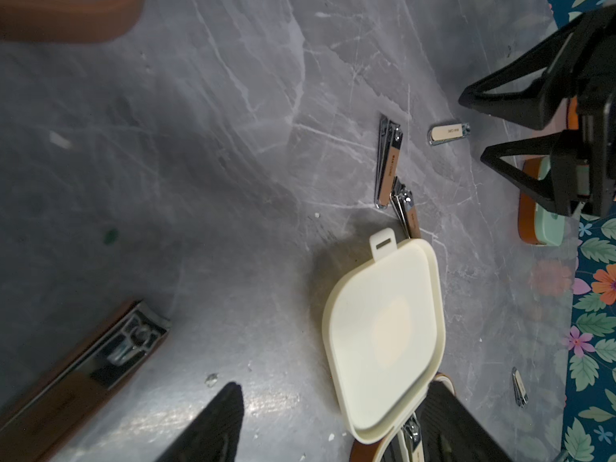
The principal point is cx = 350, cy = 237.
How far and in which direction is the cream lid from the gripper's fingertips? Give it as x, y, z in mm using camera axes x forward, y left, z up.

(94, -31, -7)

